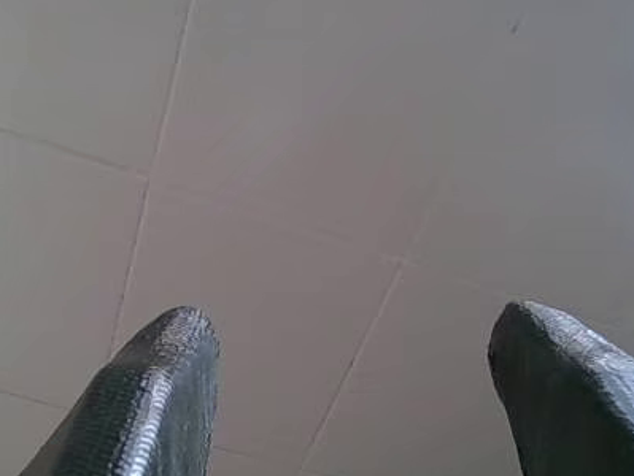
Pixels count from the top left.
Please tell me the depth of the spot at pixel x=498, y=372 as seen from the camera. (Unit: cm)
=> Roughly 10.0 cm.
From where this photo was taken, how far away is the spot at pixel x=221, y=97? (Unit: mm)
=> The spot at pixel x=221, y=97 sits about 440 mm away.
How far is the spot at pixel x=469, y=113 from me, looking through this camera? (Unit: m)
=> It's 0.440 m away.
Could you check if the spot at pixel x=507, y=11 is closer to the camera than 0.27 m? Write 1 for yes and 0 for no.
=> 0
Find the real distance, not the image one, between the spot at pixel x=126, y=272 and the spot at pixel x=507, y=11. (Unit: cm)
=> They're about 33.0 cm apart.
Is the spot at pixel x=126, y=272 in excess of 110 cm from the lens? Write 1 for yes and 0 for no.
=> 0
